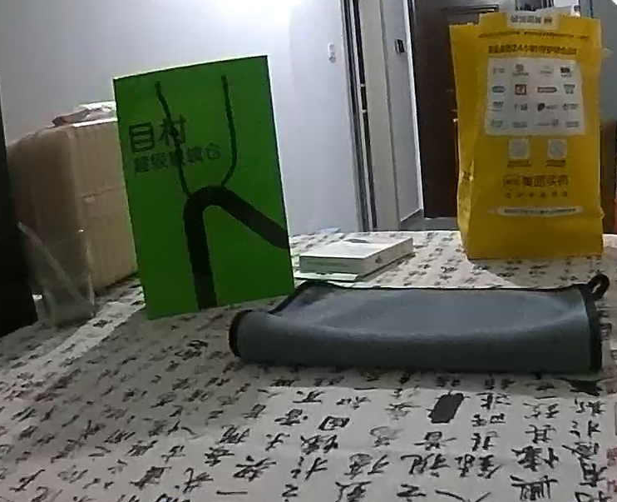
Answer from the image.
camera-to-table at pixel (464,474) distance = 30.9 cm.
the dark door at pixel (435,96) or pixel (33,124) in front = Pixel (33,124).
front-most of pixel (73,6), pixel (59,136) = Pixel (59,136).
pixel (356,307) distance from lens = 56.4 cm.
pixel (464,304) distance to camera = 54.4 cm.
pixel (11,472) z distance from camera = 37.1 cm.
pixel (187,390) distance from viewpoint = 46.8 cm.
